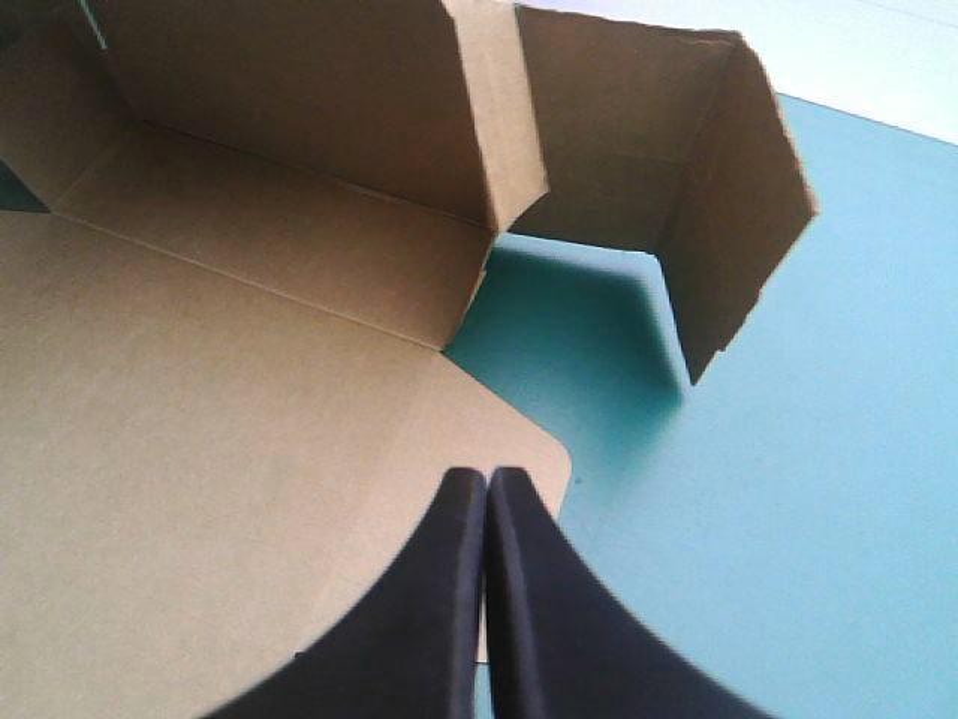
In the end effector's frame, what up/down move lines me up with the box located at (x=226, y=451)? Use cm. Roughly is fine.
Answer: Move the gripper 13cm down.
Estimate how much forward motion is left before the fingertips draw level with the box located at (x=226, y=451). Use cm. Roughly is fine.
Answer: About 25cm.
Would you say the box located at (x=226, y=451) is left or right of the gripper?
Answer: My answer: left.
